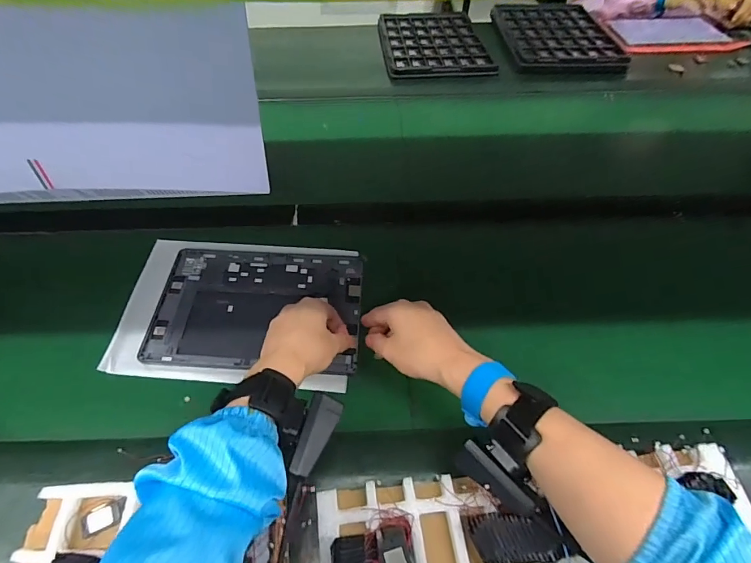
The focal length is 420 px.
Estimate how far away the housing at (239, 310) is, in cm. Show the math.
Endpoints: (155, 309), (360, 317)
True span ≈ 26.0 cm
Span in pixels = √((360 - 155)² + (317 - 309)²) = 205 px
Distance from the camera = focal length · true span / span in pixels = 420 · 26.0 / 205 = 53.3 cm
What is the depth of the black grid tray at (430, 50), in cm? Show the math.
Endpoints: (381, 48), (483, 45)
True span ≈ 23.9 cm
Span in pixels = √((483 - 381)² + (48 - 45)²) = 102 px
Distance from the camera = focal length · true span / span in pixels = 420 · 23.9 / 102 = 98.4 cm
